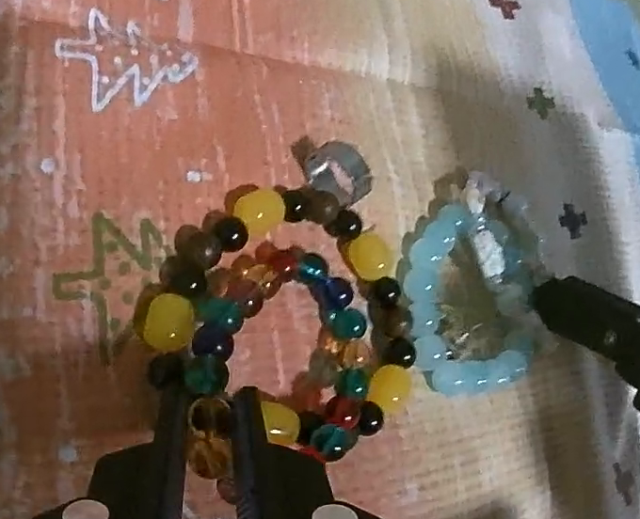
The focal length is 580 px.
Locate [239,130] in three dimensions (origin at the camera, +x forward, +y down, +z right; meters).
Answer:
(0.167, -0.038, -0.023)

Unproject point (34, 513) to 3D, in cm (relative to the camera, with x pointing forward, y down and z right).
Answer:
(10.7, 5.7, -6.1)

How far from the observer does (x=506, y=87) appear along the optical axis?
9.77 inches

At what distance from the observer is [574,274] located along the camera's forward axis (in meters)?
0.23

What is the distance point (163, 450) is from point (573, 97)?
0.27 metres

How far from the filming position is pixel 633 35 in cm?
36.8

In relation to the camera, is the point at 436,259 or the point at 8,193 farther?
the point at 436,259

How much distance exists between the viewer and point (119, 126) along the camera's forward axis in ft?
0.48

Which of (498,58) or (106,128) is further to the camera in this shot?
(498,58)

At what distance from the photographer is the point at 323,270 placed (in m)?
0.17

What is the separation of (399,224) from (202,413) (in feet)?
0.30

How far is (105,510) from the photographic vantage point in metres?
0.08

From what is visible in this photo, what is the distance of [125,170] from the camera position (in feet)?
0.47

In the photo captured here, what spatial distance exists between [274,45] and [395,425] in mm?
127

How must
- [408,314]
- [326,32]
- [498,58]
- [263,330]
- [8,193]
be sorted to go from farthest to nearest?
[498,58], [326,32], [408,314], [263,330], [8,193]

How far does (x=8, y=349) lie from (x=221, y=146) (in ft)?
0.27

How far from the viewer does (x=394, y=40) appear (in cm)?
21.7
